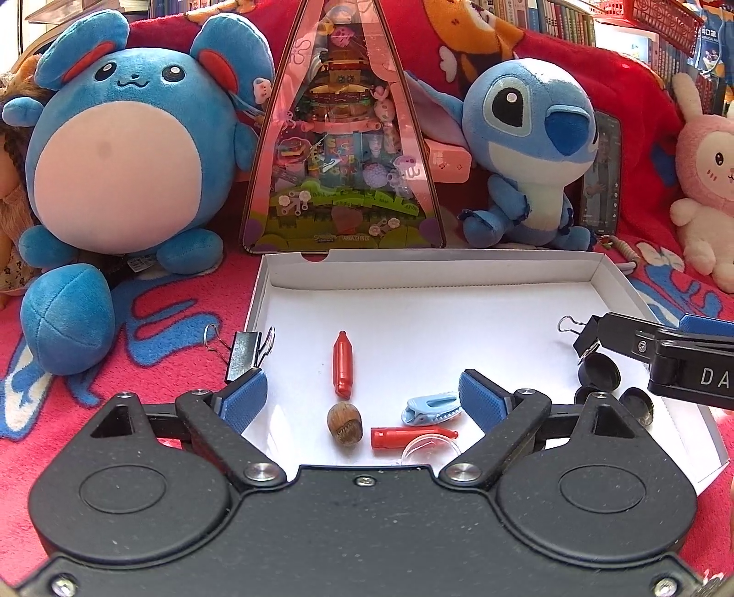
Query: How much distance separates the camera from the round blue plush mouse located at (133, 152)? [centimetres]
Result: 18.8 centimetres
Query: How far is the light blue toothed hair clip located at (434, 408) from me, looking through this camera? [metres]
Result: 0.172 metres
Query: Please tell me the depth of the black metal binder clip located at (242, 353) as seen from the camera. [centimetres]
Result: 16.9 centimetres
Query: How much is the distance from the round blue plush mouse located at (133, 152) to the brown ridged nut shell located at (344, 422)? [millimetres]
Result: 226 millimetres
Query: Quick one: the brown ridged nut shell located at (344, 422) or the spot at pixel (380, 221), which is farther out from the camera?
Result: the spot at pixel (380, 221)
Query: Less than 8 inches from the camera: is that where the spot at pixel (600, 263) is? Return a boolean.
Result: false
